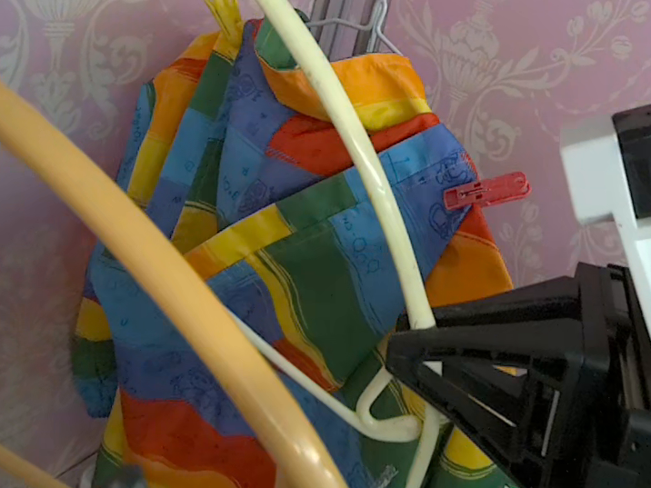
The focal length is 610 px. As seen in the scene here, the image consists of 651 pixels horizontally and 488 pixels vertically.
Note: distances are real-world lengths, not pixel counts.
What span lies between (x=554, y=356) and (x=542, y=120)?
19.35 inches

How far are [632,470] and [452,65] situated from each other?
57.2 centimetres

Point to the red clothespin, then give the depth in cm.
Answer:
(485, 190), 37.8 cm

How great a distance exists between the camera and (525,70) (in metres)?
0.646

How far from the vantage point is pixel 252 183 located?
1.509 feet

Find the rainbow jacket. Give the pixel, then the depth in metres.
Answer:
(305, 284), 0.450 metres

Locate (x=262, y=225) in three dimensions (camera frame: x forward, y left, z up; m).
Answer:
(0.436, 0.038, 0.014)

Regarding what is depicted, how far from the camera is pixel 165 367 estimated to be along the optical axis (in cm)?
60.4

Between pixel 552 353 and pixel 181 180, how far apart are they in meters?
0.383

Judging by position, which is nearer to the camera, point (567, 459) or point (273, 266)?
point (567, 459)

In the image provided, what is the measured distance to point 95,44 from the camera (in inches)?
22.64

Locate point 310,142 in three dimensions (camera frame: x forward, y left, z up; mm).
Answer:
(435, 8, 68)

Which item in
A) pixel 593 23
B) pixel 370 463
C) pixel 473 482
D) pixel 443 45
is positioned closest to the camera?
pixel 473 482

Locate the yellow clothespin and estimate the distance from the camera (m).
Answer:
(222, 8), 0.522 m

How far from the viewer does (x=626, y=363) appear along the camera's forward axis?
21.4 centimetres

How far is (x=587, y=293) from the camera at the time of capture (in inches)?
9.47

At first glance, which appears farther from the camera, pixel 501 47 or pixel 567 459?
pixel 501 47

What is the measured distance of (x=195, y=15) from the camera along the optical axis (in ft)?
2.084

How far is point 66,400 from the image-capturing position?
0.792 m

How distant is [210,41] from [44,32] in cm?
12.6
